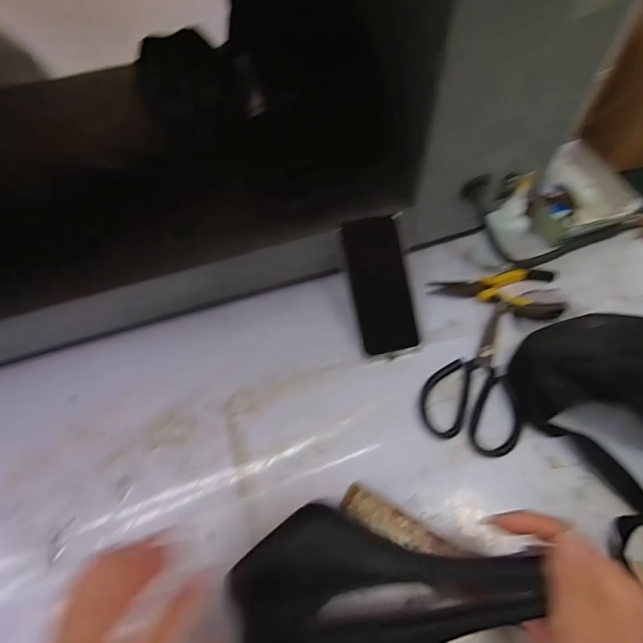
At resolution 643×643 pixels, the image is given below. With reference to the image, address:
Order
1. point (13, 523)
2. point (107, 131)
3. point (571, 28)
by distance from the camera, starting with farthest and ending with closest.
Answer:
1. point (107, 131)
2. point (13, 523)
3. point (571, 28)

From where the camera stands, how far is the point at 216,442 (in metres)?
0.425

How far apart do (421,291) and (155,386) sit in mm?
342

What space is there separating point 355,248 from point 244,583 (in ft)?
1.087

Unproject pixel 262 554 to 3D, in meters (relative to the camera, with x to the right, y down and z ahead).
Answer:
(-0.045, 0.178, 0.298)

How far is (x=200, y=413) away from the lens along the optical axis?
43.5 centimetres

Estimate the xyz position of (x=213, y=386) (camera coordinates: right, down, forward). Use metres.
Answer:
(-0.126, 0.075, 0.454)

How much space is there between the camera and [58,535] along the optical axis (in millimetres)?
383

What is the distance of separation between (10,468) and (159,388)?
0.169 meters

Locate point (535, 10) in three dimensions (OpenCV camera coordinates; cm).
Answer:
(17.9, -26.1, 32.7)

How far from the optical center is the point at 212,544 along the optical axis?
14.41 inches

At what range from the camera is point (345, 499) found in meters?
0.372

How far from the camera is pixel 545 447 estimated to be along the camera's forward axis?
15.65 inches

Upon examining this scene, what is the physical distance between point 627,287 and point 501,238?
175mm

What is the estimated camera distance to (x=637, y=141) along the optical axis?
1.693m

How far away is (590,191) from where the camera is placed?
1.840 feet

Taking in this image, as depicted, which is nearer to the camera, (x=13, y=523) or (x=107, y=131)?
(x=13, y=523)

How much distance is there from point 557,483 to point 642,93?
188.3cm

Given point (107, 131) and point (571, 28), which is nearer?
point (571, 28)

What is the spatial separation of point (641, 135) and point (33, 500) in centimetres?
230.2

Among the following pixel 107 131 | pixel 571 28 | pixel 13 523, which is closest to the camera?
pixel 571 28

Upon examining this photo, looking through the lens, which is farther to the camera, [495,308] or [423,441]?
[495,308]

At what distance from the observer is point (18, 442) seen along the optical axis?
0.421 meters
